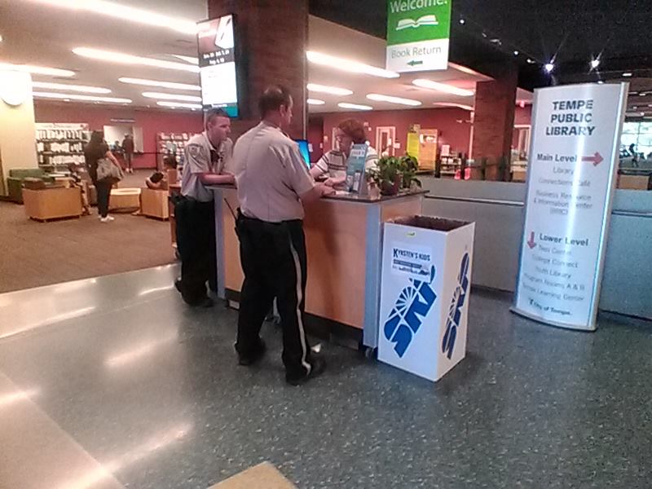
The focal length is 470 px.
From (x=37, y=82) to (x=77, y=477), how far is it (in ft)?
41.5

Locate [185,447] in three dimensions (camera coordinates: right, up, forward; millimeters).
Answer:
(-614, -888, 2072)

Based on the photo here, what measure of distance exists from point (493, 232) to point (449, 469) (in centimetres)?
267

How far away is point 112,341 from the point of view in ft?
10.4

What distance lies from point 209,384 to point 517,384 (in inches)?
67.8

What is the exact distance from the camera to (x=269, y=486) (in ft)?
6.02

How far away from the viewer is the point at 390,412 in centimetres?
236

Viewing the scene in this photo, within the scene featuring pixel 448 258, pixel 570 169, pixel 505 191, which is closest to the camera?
pixel 448 258

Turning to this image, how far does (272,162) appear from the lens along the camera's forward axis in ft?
8.14

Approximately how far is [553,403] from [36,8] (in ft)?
19.9

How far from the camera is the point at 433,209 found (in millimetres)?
4570

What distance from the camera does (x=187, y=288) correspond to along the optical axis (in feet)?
12.7

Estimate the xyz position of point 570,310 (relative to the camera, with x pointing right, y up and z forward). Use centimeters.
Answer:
(177, -48, 344)

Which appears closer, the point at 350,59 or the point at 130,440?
the point at 130,440

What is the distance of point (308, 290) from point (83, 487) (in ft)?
5.80

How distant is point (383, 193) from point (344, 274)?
1.87 ft

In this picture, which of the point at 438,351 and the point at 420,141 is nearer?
the point at 438,351

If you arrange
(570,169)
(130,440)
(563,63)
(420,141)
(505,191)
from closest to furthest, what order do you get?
(130,440), (570,169), (505,191), (563,63), (420,141)

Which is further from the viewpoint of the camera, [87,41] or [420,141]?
[420,141]

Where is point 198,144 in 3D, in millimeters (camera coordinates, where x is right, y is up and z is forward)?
(-961, 752, 3574)

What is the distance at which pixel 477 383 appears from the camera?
2.65 metres

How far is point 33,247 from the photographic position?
19.8ft

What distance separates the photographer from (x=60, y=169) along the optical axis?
13734 mm
